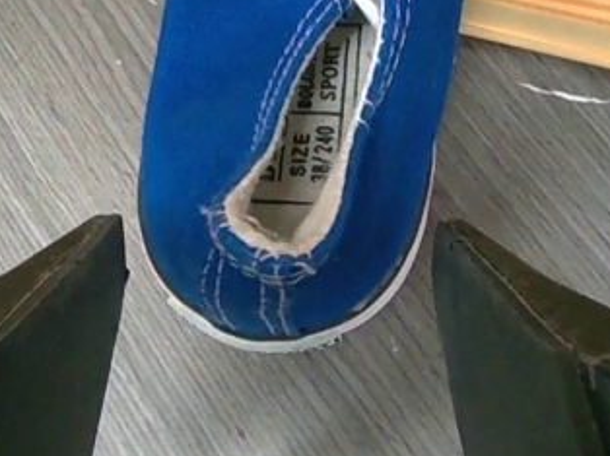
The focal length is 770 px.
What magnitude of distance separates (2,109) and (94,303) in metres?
0.128

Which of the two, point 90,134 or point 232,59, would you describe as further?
point 90,134

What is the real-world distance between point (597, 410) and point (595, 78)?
164 mm

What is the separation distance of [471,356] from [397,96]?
0.157ft

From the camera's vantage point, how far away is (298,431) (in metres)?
0.211

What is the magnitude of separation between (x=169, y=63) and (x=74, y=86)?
7.4 centimetres

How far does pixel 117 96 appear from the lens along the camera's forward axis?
0.229 metres

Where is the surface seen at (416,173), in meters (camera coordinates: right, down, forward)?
(0.021, -0.011, 0.147)

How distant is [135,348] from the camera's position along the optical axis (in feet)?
0.715

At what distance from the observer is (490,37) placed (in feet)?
0.676

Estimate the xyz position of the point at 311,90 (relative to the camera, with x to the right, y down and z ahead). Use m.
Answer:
(0.002, -0.032, 0.175)

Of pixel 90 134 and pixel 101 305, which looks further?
pixel 90 134

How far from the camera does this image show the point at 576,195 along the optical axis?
213 mm

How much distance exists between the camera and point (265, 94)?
6.12 inches

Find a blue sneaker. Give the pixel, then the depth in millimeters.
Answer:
(307, 39), 162 millimeters

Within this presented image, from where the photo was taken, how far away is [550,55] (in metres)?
0.219

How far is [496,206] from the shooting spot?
21.4 centimetres

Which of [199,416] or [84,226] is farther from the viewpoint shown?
[199,416]
